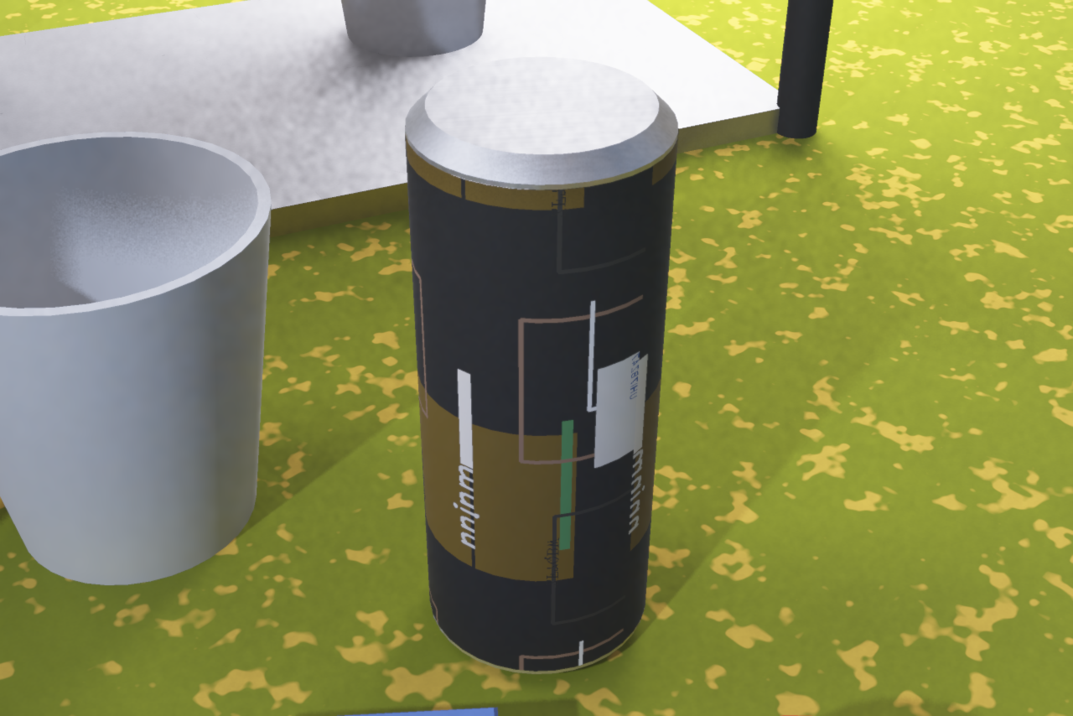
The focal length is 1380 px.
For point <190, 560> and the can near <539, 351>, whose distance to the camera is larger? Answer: Point <190, 560>
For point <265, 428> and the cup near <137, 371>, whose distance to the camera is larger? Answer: Point <265, 428>
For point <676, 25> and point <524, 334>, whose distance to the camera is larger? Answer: Point <676, 25>
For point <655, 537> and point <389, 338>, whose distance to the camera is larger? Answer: Point <389, 338>
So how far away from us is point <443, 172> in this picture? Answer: 9.9 inches
